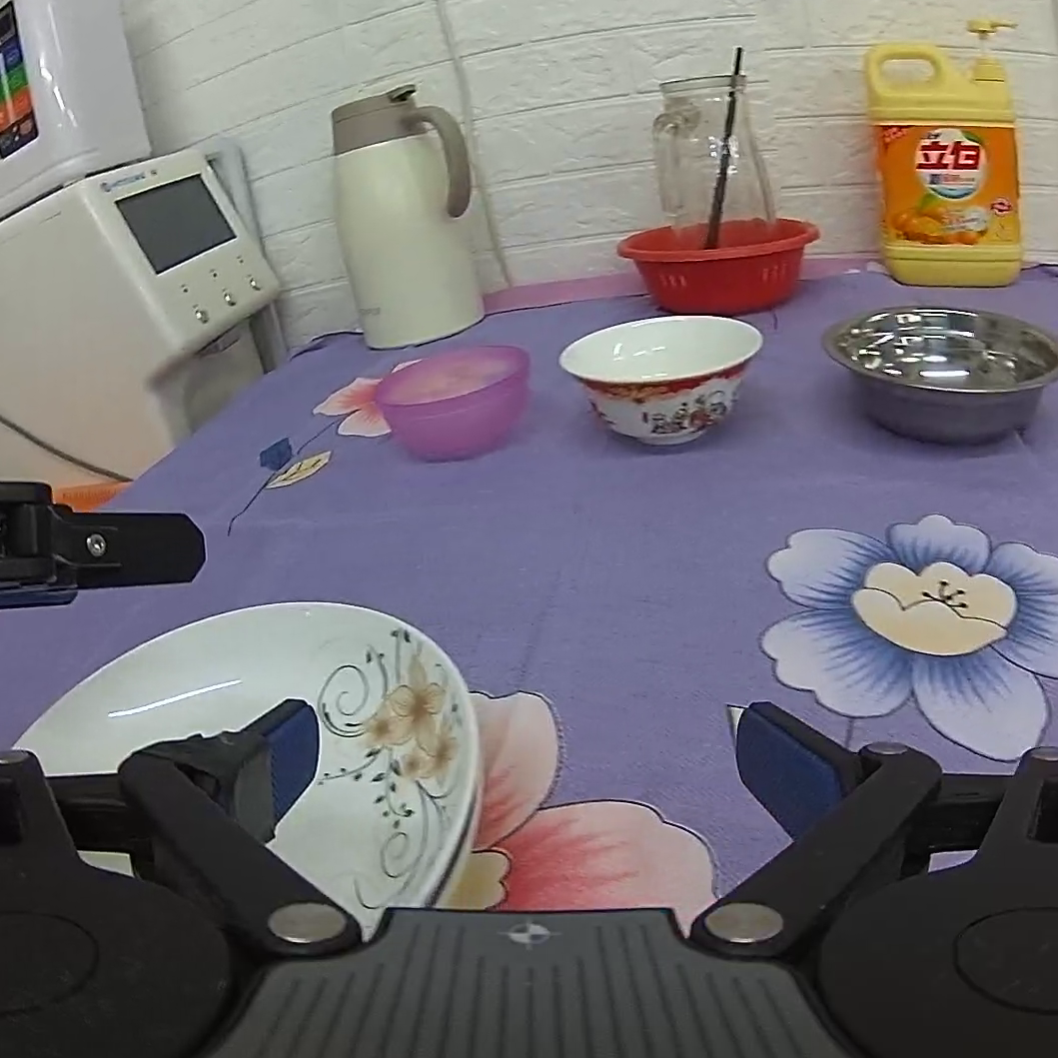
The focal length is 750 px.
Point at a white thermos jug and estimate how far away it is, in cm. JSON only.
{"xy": [401, 188], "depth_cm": 64.8}
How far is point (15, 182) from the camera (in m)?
0.606
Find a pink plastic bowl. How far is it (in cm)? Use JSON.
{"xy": [451, 405], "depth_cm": 41.6}
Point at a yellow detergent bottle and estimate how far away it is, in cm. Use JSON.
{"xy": [944, 130], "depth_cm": 52.2}
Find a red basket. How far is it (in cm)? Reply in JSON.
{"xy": [750, 274], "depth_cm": 57.4}
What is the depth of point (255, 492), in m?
0.465
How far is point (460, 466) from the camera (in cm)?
43.7
